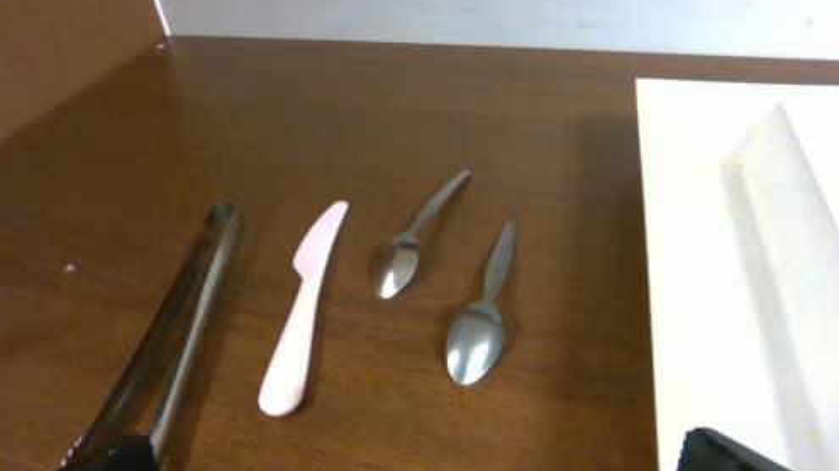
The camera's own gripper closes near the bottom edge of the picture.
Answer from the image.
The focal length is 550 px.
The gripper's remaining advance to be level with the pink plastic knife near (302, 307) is 0.199 meters.
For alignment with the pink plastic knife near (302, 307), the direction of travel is left.
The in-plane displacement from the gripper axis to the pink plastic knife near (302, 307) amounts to 0.067 meters left and 0.086 meters down.
